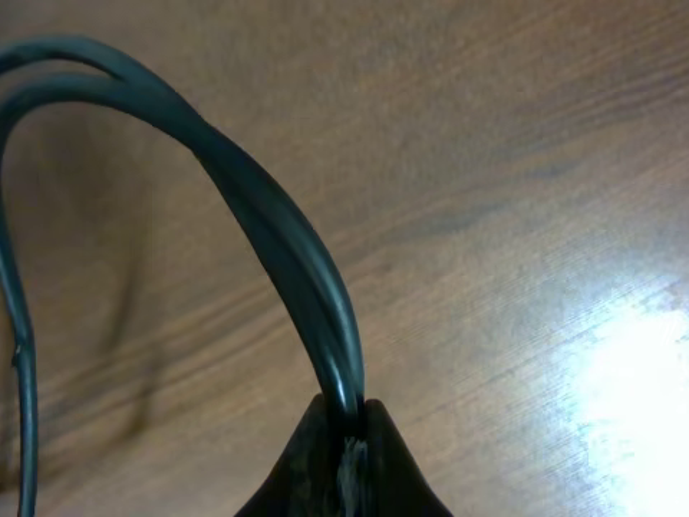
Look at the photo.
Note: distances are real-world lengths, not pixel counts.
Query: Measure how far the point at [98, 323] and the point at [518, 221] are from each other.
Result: Somewhere around 21cm.
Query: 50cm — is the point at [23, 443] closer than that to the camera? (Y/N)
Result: Y.
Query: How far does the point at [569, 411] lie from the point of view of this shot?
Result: Roughly 23cm from the viewpoint.
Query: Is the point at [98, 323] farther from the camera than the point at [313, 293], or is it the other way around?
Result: Probably the point at [98, 323].
